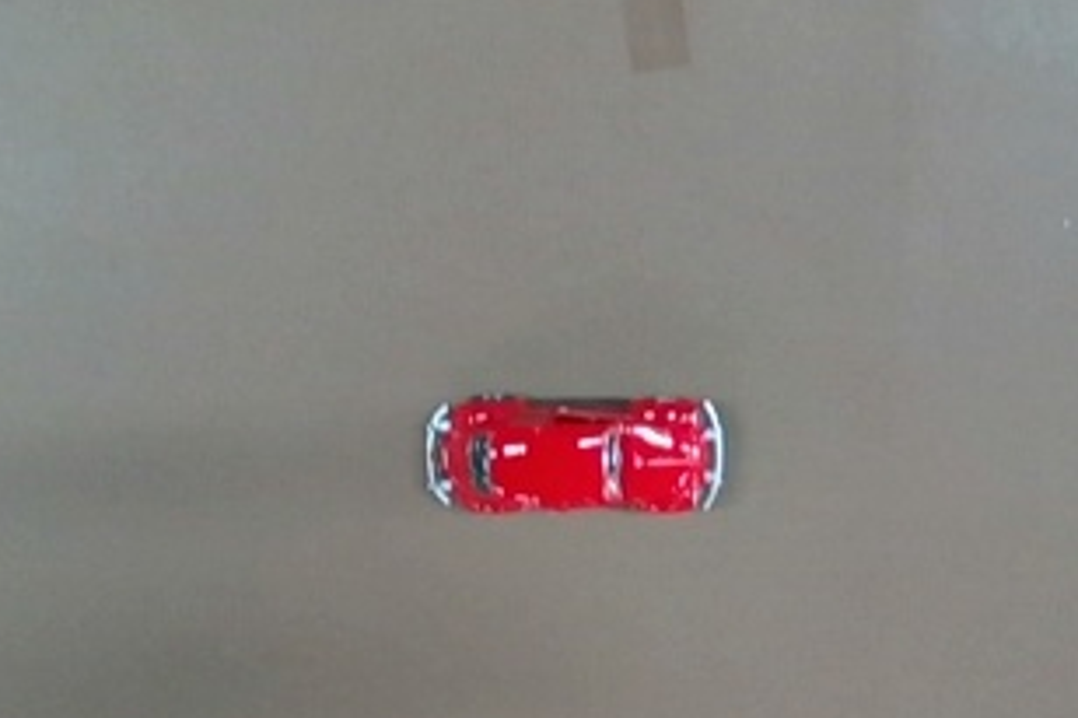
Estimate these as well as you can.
- How far should the jaws open to grab the glossy red car?
- 1.7 in
- how long the glossy red car in real life
- 4.7 in
- Work out how far the glossy red car is from the camera's viewpoint.
- 20.9 in
